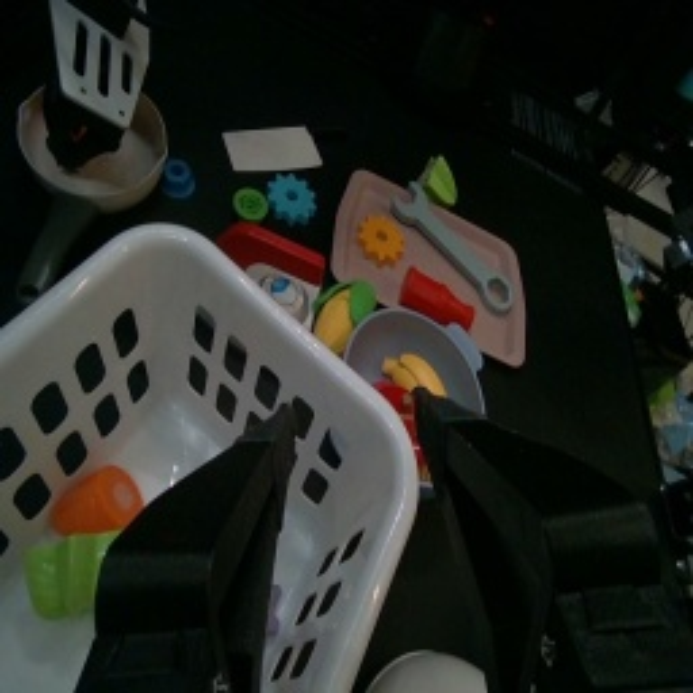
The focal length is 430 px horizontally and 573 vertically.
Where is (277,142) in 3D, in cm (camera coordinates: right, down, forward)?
(-8.7, -19.3, 52.3)

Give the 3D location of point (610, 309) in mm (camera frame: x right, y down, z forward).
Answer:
(359, -41, 575)

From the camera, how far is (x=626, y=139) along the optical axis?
29.24 inches

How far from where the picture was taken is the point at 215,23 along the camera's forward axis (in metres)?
0.594

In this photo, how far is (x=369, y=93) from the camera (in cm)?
63.4

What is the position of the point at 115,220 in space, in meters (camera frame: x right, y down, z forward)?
(-0.223, -0.093, 0.404)

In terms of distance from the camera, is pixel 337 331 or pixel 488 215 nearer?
pixel 337 331

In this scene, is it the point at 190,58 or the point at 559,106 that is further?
the point at 559,106

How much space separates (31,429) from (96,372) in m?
0.040

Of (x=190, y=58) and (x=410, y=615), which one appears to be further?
(x=190, y=58)

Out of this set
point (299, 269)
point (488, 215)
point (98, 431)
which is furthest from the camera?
point (488, 215)

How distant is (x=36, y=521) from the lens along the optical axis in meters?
0.265

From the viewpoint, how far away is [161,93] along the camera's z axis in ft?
1.643

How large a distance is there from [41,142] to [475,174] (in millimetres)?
526

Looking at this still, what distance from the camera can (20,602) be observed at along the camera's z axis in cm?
25.9

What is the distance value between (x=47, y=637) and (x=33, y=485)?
6.9cm

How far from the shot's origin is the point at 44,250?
345 millimetres

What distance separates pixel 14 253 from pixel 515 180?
62.8 centimetres

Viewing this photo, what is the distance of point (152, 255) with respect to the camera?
261 millimetres

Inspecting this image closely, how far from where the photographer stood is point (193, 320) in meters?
0.289

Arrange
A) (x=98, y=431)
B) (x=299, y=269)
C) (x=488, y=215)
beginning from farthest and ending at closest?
(x=488, y=215), (x=299, y=269), (x=98, y=431)

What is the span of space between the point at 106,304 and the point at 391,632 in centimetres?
25.9

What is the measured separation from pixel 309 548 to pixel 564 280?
45.2 centimetres
